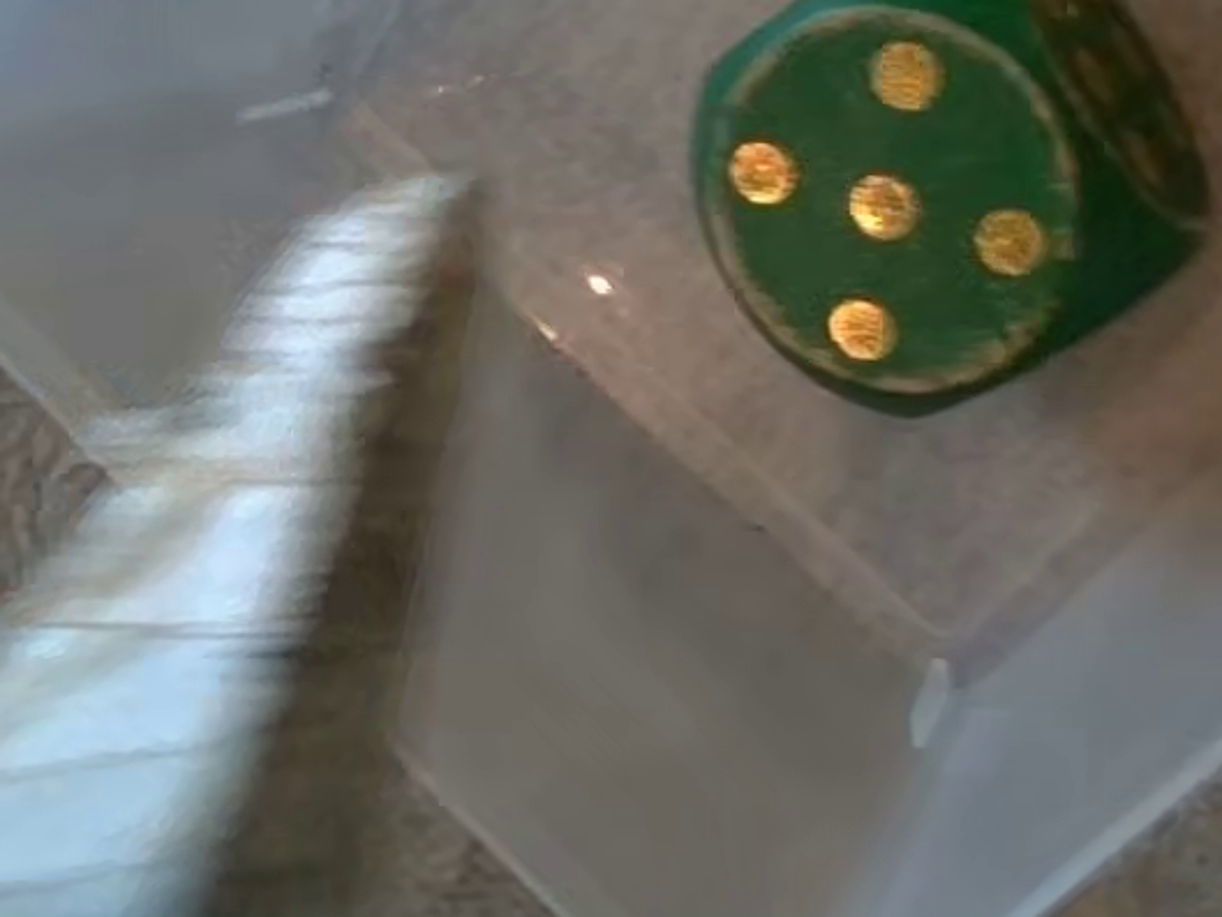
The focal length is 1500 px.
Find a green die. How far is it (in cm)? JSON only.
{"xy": [936, 181], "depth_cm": 17.9}
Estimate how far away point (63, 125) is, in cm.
23.6
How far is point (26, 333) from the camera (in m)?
0.20
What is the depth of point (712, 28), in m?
0.25
